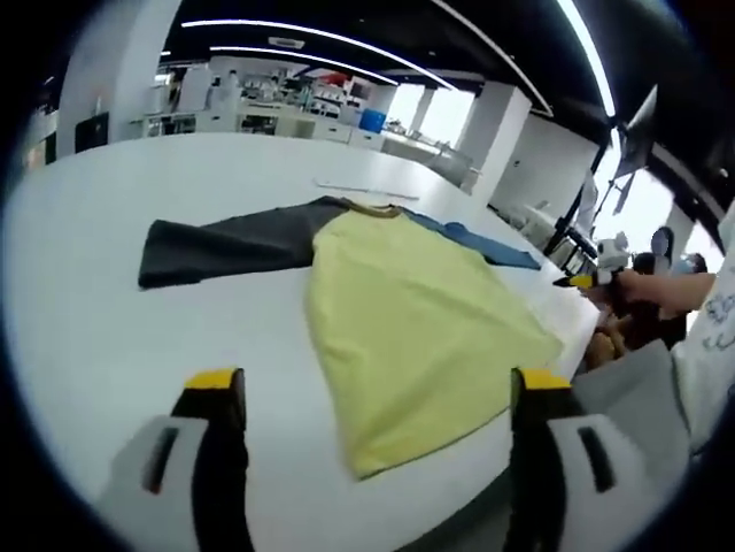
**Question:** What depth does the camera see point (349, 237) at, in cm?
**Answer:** about 35.9 centimetres

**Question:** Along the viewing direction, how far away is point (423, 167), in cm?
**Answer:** about 118.7 centimetres

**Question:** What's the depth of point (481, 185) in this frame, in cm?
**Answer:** about 402.1 centimetres

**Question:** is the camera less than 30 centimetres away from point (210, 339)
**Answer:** yes

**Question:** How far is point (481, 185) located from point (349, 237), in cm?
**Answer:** about 443.8 centimetres

